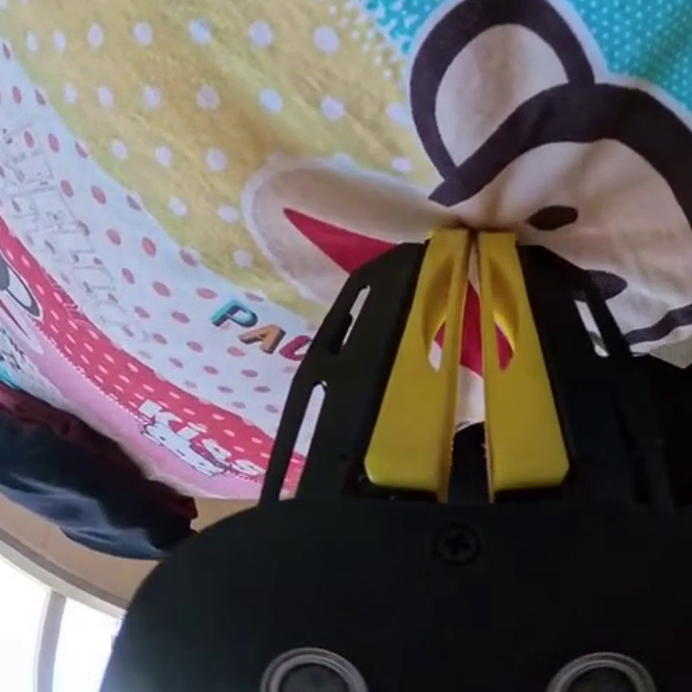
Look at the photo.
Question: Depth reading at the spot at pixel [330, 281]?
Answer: about 7.4 inches

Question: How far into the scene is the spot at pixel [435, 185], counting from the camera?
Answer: about 5.4 inches

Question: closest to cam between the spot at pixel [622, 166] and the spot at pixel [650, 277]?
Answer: the spot at pixel [622, 166]

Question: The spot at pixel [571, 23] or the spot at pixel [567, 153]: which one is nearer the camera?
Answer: the spot at pixel [571, 23]

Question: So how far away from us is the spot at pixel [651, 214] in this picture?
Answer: about 4.7 inches

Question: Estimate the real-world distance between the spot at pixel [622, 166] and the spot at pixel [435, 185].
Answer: about 2.9 inches

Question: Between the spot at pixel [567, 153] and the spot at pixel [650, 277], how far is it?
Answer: about 3.1 inches

